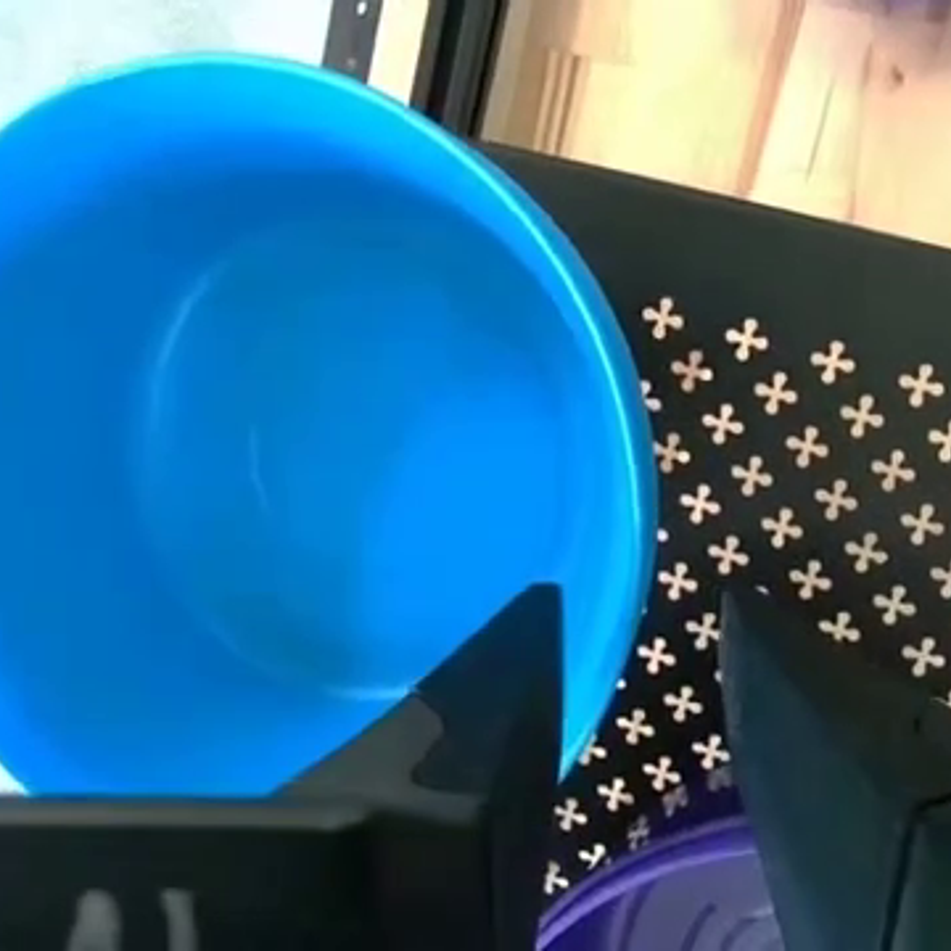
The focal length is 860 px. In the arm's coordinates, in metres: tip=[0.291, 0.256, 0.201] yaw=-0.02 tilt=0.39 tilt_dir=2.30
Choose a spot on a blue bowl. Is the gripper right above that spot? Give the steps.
Blue bowl: at (231, 421)
Spot straight below the gripper: (715, 560)
Offset right in the image ~ -0.090 m
Offset up in the image ~ 0.027 m
Image right, in the arm's axes = (cos(yaw), sin(yaw)) = (cos(-0.02), sin(-0.02)) = (1.000, -0.020)
Image up, in the arm's axes = (-sin(yaw), cos(yaw)) = (0.020, 1.000)
Move = offset right * image right + offset up * image up = -0.090 * (1.000, -0.020) + 0.027 * (0.020, 1.000) = (-0.089, 0.029) m
Target = tip + move = (0.291, 0.256) + (-0.089, 0.029) = (0.202, 0.285) m
Length of the move = sqrt((-0.089)**2 + 0.029**2) = 0.094 m
Lined up (within 0.02 m)? 0.094 >= 0.02, so no
